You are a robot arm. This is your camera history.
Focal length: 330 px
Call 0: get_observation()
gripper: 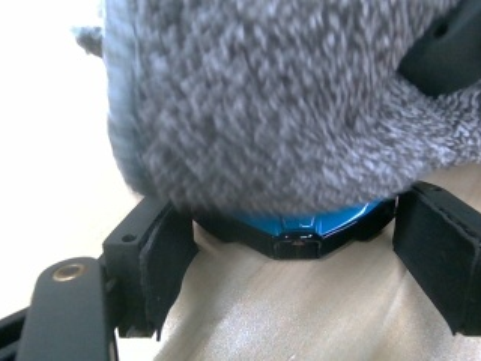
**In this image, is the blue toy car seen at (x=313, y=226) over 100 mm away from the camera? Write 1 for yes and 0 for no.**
0

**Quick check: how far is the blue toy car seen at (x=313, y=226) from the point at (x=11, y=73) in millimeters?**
152 mm

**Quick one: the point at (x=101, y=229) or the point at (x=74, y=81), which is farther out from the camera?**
The point at (x=74, y=81)

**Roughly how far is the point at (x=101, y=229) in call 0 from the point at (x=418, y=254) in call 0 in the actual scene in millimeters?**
96 mm

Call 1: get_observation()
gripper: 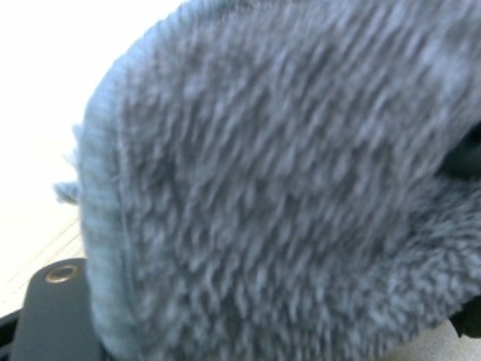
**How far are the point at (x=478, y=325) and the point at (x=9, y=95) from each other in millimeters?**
196 mm

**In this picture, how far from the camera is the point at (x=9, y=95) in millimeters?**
158 mm

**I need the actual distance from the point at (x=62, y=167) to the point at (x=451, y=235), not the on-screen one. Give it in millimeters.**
134 mm

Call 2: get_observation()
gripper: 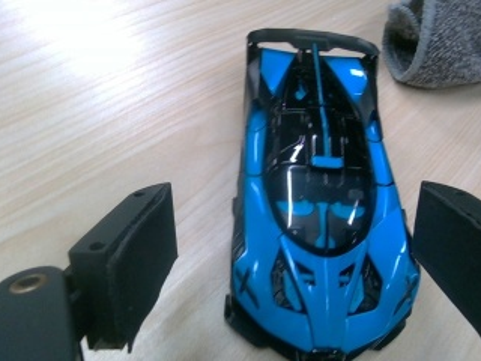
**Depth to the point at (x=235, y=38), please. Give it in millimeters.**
217 mm

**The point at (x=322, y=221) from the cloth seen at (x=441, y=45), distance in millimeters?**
141 mm

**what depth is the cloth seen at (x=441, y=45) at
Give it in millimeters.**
179 mm

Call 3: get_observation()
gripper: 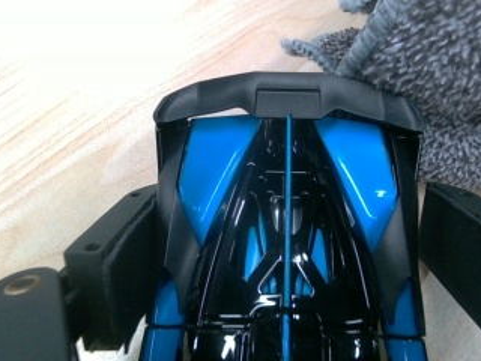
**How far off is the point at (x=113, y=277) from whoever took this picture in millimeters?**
64 mm

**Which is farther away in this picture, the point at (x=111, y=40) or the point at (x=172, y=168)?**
The point at (x=111, y=40)

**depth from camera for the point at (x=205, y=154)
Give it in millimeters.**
79 mm

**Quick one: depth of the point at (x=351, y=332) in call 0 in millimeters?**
92 mm

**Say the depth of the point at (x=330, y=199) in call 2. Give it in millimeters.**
119 mm

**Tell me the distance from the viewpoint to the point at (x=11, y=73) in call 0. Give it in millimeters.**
153 mm

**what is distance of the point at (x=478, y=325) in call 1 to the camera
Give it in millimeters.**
69 mm

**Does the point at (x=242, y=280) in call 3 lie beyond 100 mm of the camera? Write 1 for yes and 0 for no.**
0

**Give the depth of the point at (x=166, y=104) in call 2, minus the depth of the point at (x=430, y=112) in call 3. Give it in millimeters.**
93 mm

